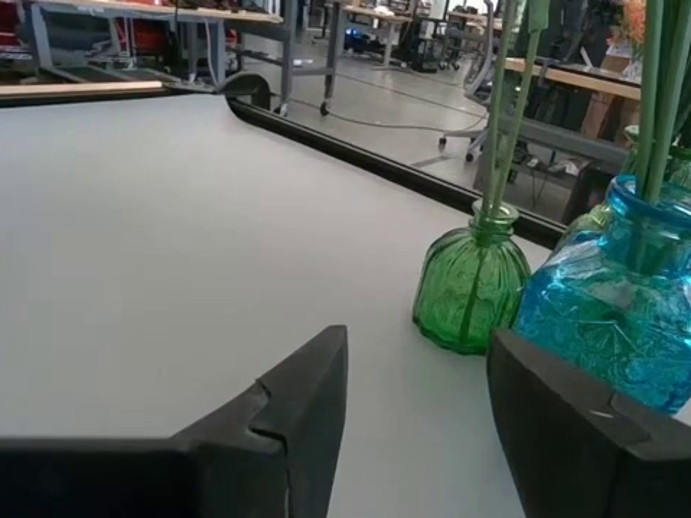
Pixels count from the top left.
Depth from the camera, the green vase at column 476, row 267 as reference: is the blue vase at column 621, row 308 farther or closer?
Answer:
closer
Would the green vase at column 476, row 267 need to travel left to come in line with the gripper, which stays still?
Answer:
Yes.
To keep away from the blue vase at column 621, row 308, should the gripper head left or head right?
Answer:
left
